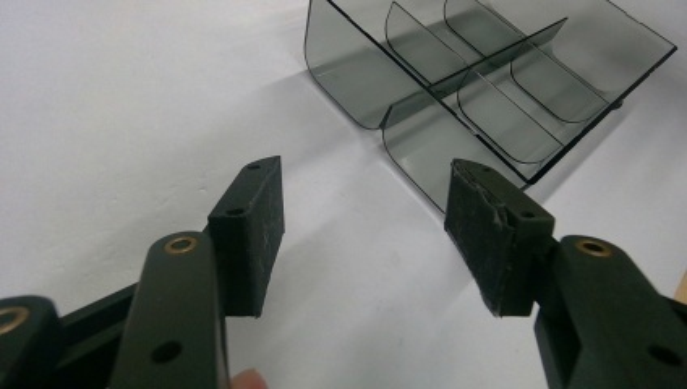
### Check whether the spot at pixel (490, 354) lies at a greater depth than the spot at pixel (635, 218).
No.

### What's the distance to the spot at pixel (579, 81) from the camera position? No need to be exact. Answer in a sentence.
It's roughly 25 centimetres from the lens.

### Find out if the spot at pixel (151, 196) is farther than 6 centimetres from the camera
Yes.

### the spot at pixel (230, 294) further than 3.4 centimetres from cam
Yes.

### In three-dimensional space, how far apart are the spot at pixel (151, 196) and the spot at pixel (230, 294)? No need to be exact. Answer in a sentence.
It's about 7 centimetres.

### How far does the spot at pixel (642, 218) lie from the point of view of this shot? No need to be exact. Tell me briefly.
Depth: 20 centimetres.

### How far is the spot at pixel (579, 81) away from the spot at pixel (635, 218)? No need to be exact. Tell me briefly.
Just about 11 centimetres.

